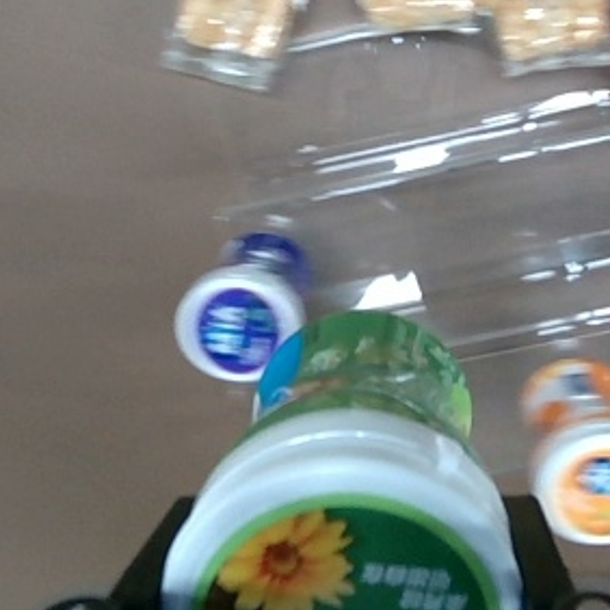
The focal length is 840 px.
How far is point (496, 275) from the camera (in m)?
0.57
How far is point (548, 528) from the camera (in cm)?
13.1
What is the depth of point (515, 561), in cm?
12.1
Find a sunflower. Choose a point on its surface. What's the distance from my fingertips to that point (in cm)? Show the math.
Where the fingertips would meet: at (363, 527), depth ~ 15.5 cm
Sunflower: at (288, 565), depth ~ 11.7 cm
Forward = object depth - fingertip depth = 11.7 - 15.5 = -3.8 cm
Right of the fingertips ~ -0.8 cm
Down from the fingertips ~ -0.8 cm
Total distance = sqrt(forward**2 + right**2 + down**2) = sqrt((-3.8)**2 + (-0.8)**2 + (-0.8)**2) = 4.0 cm
